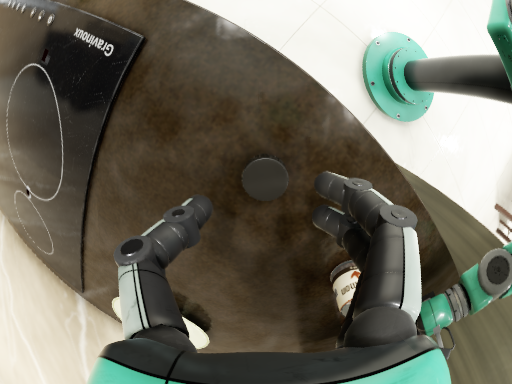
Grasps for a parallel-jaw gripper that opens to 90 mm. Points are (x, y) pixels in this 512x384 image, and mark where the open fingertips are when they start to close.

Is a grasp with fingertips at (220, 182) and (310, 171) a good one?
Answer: Yes

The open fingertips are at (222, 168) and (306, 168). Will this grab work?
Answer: Yes

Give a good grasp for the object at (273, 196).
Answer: [[229, 176], [299, 174]]

